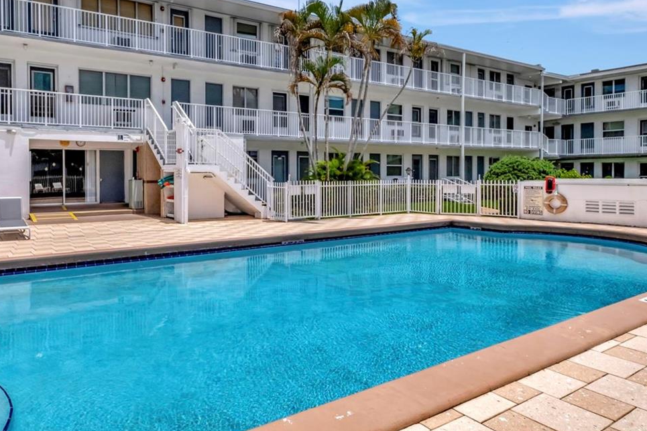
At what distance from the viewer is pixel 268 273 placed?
979 centimetres

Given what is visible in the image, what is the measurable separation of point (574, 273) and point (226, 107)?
12555mm

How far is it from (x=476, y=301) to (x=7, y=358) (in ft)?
22.1

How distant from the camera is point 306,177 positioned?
66.0 feet

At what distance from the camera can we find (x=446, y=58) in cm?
2718

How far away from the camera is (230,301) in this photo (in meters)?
7.75

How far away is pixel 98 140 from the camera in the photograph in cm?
1481

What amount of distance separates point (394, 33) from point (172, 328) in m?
14.2

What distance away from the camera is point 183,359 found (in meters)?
5.46

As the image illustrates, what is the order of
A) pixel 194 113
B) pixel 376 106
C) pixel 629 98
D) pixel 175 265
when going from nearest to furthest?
pixel 175 265
pixel 194 113
pixel 376 106
pixel 629 98

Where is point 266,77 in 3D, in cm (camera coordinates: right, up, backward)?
(-245, 578, -1977)

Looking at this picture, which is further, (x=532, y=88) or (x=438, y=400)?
(x=532, y=88)

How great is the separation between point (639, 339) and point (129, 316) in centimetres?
605

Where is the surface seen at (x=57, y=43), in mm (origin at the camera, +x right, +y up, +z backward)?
(-8517, 5496, -14244)

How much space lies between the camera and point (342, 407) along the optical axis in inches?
133

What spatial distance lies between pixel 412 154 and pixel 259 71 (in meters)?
10.5

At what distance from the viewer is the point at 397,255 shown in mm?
11931

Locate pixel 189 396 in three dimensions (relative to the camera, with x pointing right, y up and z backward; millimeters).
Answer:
(-1312, -1736, -4627)

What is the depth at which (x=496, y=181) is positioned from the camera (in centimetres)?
2071

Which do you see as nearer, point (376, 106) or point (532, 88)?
point (376, 106)

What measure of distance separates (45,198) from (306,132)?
10460 mm

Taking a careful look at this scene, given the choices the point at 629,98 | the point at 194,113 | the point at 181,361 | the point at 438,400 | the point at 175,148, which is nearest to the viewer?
the point at 438,400

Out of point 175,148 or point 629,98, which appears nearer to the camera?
point 175,148
